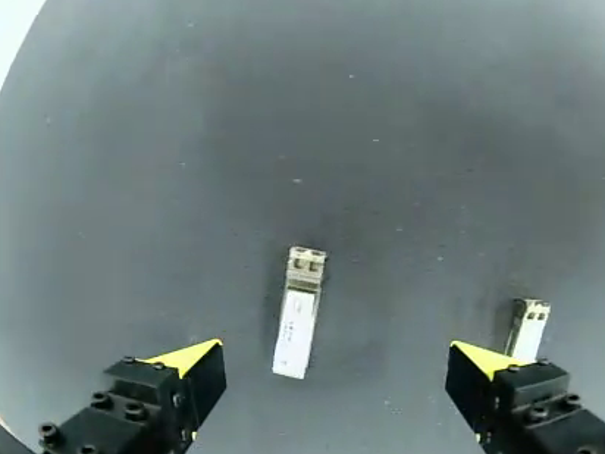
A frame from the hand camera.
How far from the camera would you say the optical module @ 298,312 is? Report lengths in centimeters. 12.0
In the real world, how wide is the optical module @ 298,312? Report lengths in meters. 0.015
